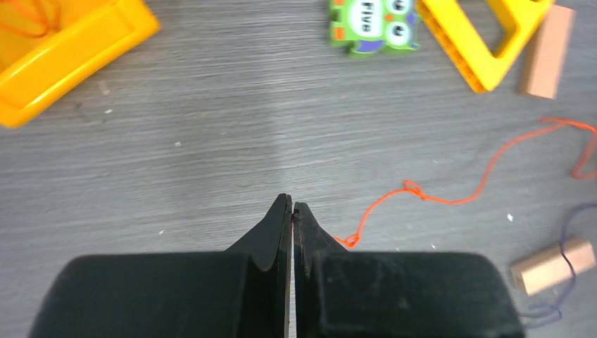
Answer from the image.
Input: Which sits in front relative to the camera, the spot at (562, 321) or the spot at (58, 146)?
Output: The spot at (58, 146).
Input: What is the Euclidean distance between the spot at (43, 165) and the spot at (562, 321)? Roughly is fine. Spell it out.
Output: Twenty inches.
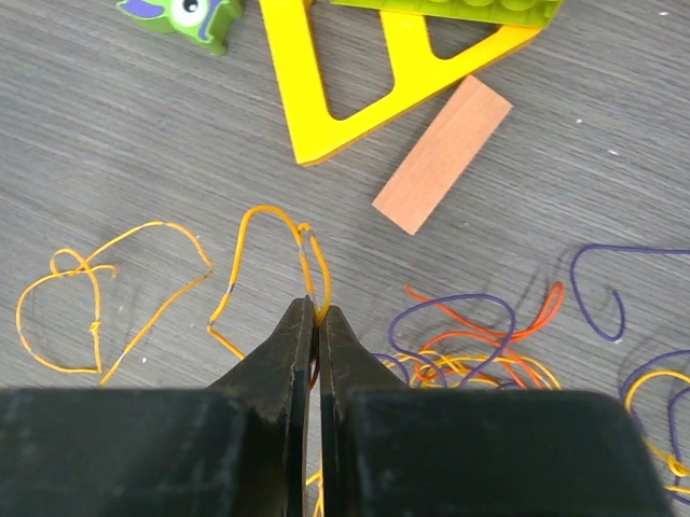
Input: What is the Euclidean distance between the spot at (347, 49) and the spot at (405, 376)? Roughly is fine. Spell it out.
Output: Seven inches.
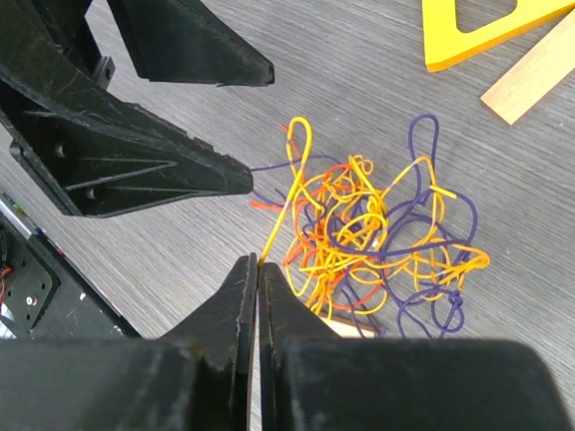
Input: What is the Euclidean distance between the spot at (543, 276) and the spot at (92, 102)? Roughly is fine. Spell it out.
Output: Ten inches.
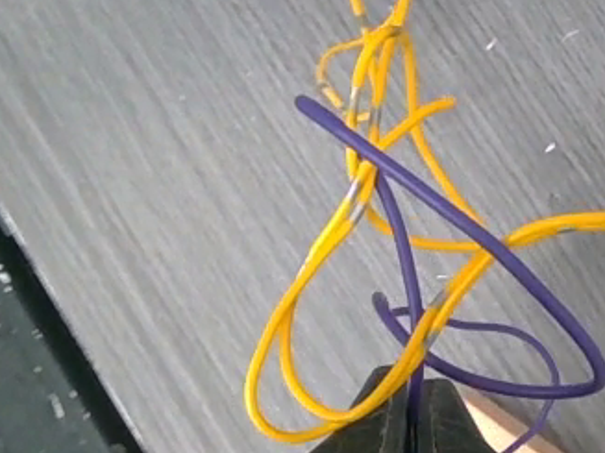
Input: What is the Euclidean distance between the spot at (95, 324) and the spot at (415, 2)? Roughly is fine. Spell it out.
Output: Six inches.
